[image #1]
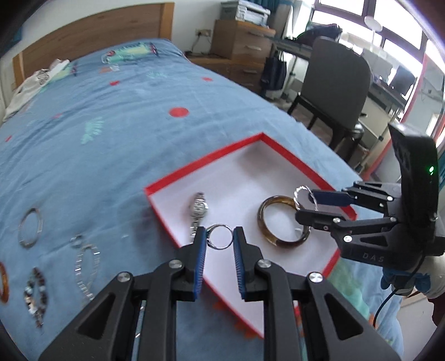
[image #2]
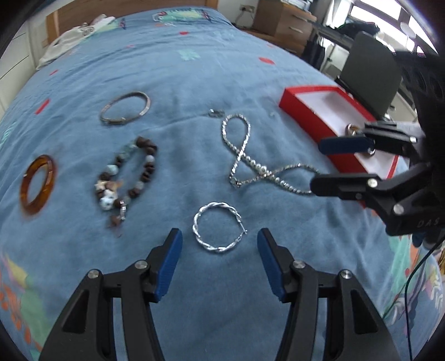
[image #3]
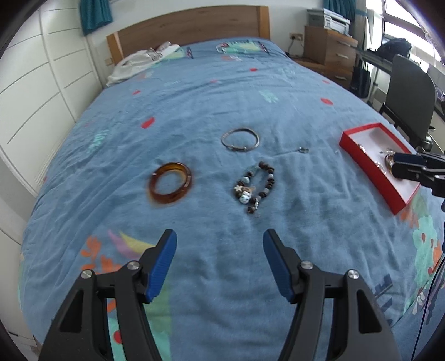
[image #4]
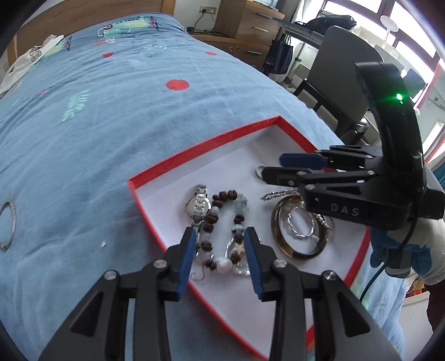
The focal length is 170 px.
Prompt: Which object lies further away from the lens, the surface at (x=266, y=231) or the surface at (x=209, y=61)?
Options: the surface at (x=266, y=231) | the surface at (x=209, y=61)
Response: the surface at (x=209, y=61)

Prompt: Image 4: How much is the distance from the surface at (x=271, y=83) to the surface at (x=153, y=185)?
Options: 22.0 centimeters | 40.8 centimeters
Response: 40.8 centimeters

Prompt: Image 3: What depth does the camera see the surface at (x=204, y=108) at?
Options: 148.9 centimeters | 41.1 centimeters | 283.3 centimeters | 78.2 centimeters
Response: 41.1 centimeters

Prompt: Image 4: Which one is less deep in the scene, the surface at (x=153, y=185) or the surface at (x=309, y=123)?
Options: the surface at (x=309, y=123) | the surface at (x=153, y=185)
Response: the surface at (x=153, y=185)

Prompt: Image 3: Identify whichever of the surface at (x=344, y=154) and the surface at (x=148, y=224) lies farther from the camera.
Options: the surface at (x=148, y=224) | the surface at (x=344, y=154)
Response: the surface at (x=344, y=154)

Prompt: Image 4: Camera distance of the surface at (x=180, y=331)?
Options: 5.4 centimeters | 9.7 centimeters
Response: 9.7 centimeters

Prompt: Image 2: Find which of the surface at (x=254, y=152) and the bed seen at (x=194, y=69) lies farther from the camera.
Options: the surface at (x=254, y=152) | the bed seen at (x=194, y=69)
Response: the bed seen at (x=194, y=69)

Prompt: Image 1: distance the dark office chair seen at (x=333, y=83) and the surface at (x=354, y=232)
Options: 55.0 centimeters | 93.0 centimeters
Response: 93.0 centimeters

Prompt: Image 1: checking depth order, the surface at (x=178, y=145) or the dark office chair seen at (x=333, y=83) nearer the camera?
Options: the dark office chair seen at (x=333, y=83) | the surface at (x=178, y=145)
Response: the surface at (x=178, y=145)

